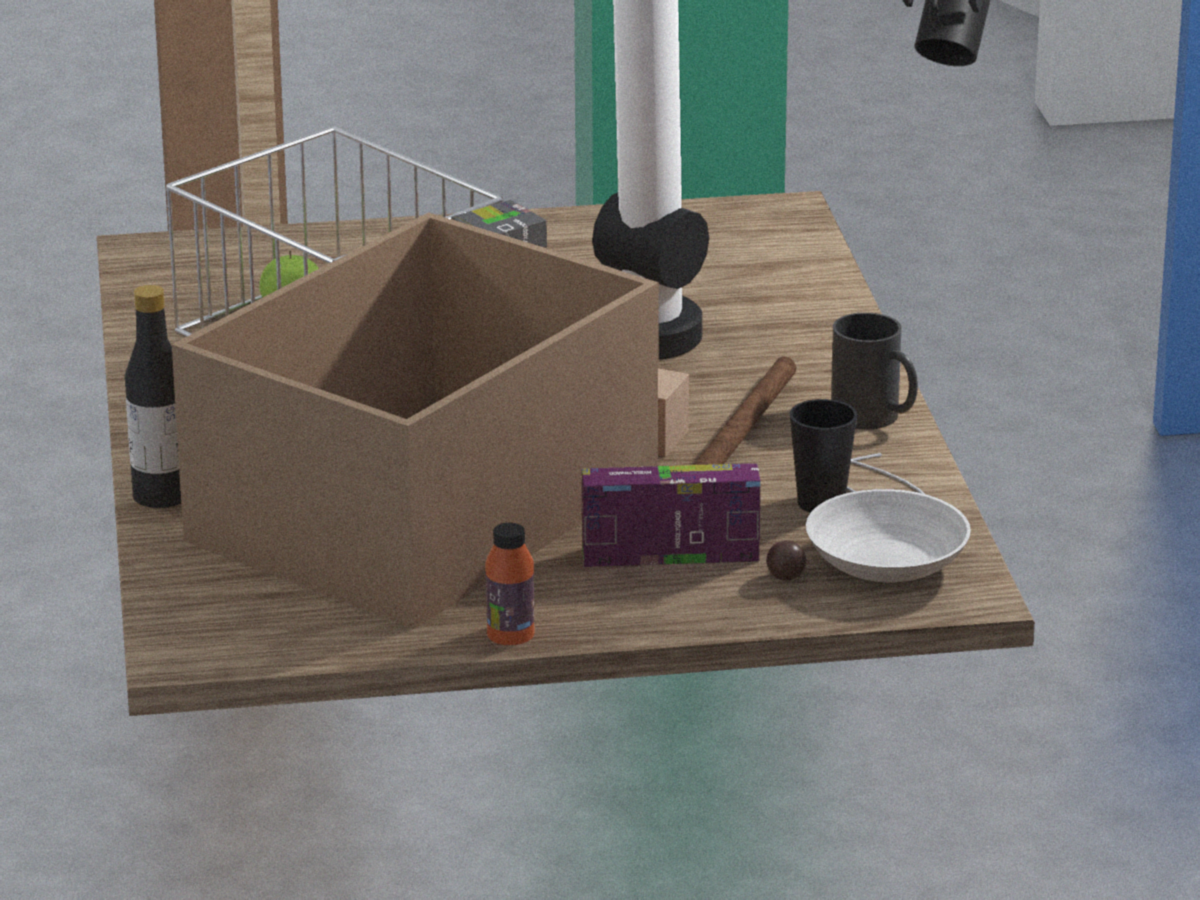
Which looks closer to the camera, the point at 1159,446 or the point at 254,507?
the point at 254,507

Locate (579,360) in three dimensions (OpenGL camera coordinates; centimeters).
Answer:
(-2.0, 8.9, -379.8)

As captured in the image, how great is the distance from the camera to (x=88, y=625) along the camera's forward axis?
534.6 centimetres

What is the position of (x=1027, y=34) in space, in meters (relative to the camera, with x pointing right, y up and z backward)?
(0.824, 0.801, -7.370)

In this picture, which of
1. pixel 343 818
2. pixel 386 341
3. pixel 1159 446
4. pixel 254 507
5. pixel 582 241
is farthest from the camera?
pixel 1159 446

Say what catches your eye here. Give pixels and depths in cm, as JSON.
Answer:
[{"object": "bottle", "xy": [152, 406], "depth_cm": 386.3}, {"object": "bowl", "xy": [888, 534], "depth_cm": 384.5}]

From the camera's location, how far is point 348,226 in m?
4.55

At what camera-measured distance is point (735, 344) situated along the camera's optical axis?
4.26 m

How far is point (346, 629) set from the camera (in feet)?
12.12

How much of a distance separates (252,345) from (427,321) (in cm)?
28.6

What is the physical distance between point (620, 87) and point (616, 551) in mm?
582

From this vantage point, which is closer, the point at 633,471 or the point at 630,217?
the point at 633,471

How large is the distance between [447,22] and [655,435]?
360.0 centimetres

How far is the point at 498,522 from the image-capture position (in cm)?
376.0

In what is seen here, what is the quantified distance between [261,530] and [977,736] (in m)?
1.57

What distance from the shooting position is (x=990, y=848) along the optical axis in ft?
15.85

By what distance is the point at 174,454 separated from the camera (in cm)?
389.5

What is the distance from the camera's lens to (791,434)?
152.79 inches
